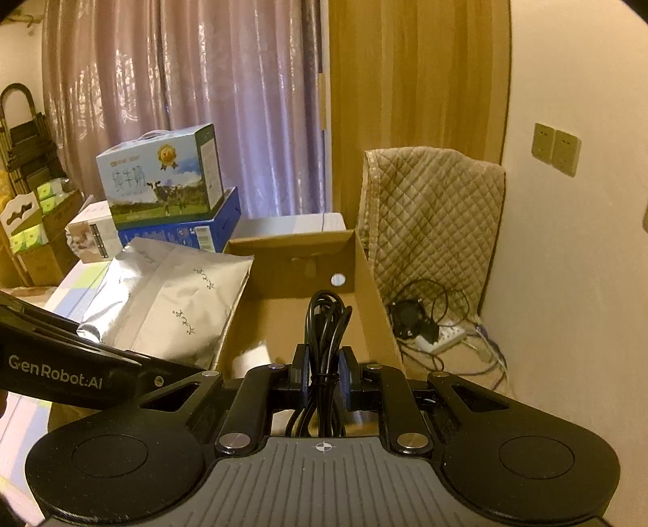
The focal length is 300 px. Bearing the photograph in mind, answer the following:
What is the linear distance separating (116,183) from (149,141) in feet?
0.429

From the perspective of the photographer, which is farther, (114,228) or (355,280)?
(114,228)

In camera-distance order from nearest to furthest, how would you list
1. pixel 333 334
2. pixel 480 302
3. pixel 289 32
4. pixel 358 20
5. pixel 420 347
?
pixel 333 334, pixel 358 20, pixel 420 347, pixel 480 302, pixel 289 32

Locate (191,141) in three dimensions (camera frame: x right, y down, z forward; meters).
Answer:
(-0.259, -0.276, 0.518)

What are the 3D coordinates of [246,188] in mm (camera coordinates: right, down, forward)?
(-420, -511, 1594)

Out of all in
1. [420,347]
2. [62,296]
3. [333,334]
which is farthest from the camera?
[420,347]

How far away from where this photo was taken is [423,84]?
0.615 meters

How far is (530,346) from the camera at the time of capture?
2.109 feet

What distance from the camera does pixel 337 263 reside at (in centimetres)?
51.0

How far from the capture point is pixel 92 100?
116.6cm

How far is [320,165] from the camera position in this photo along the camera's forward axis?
1.507 meters

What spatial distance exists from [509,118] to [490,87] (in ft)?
0.337

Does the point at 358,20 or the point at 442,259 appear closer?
the point at 358,20

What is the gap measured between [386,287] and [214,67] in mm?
1366

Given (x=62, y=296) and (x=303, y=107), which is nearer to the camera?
(x=62, y=296)

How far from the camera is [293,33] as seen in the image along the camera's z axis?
1.078 meters

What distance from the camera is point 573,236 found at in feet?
1.566

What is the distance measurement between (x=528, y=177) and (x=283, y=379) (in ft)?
2.627

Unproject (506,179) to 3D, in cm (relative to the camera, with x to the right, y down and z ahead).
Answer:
(52.3, -28.9, 71.8)

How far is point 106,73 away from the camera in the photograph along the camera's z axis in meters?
1.085

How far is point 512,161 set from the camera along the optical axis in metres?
0.673

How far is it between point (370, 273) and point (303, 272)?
15.9 cm

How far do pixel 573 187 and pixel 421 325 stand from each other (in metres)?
0.570
